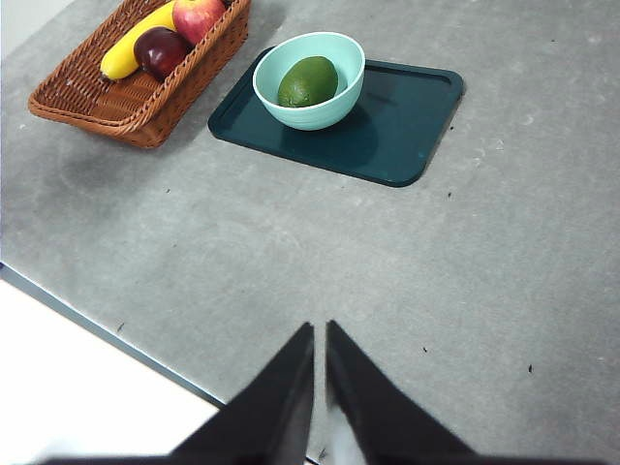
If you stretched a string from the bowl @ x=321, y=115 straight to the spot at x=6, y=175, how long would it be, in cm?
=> About 42.2 centimetres apart.
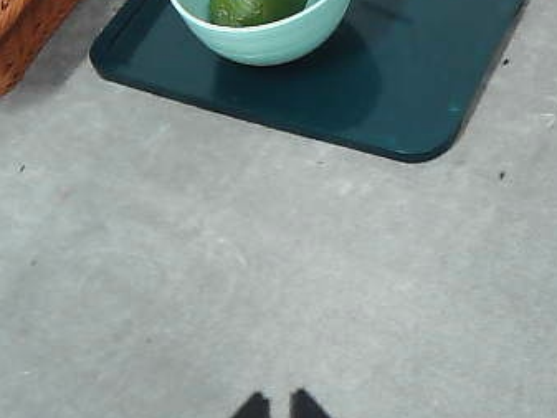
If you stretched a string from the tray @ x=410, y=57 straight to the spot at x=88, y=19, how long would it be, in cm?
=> About 24.7 centimetres apart.
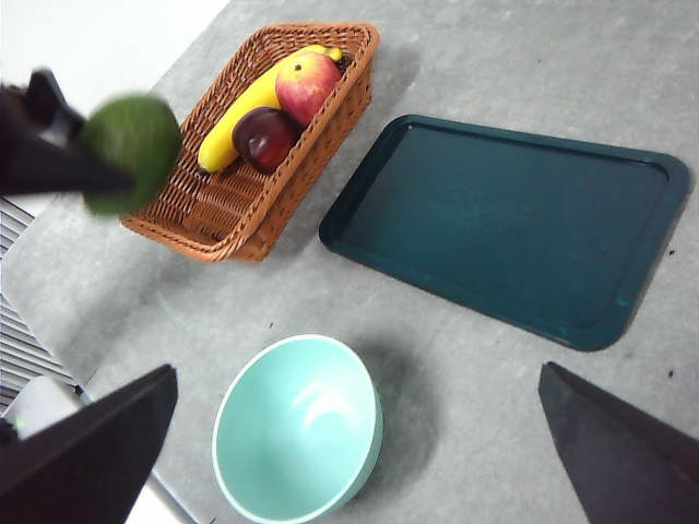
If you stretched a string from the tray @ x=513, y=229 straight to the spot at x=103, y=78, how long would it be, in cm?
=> About 68.7 centimetres apart.
